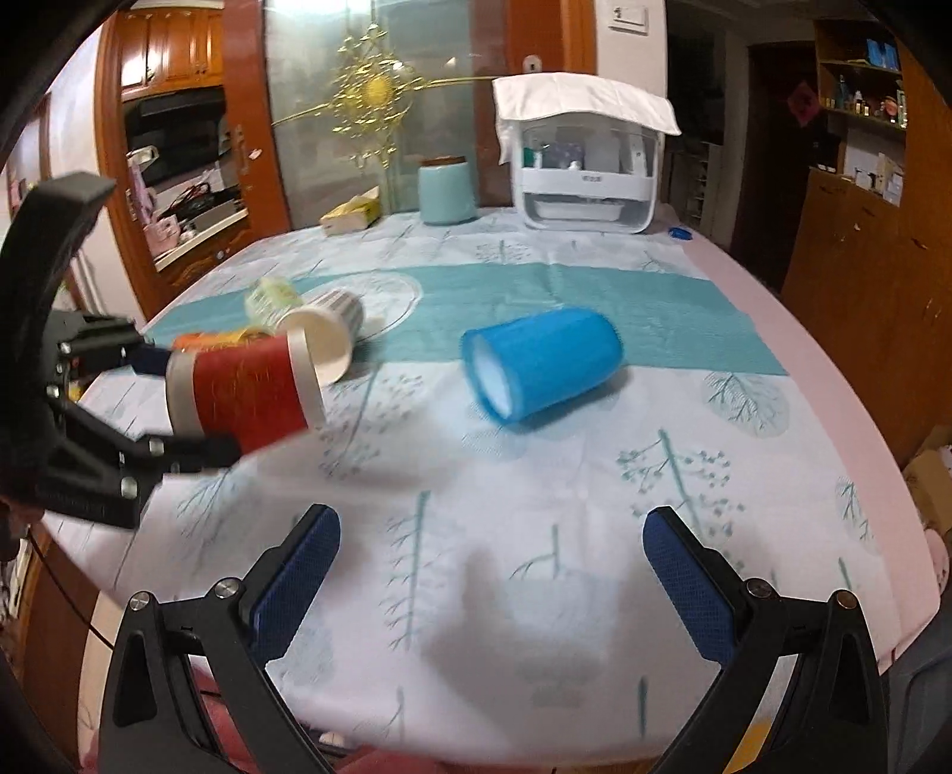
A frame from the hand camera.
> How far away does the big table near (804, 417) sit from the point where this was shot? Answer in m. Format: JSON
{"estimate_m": 0.24}
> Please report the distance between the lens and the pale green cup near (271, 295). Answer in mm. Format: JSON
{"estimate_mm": 322}
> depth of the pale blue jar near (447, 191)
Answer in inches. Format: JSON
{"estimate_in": 24}
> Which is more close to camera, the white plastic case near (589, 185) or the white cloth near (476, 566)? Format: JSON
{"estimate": "white cloth"}
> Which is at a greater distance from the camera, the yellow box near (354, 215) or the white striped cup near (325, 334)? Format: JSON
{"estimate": "yellow box"}
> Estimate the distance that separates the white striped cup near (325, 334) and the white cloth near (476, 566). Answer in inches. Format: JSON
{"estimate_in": 9}
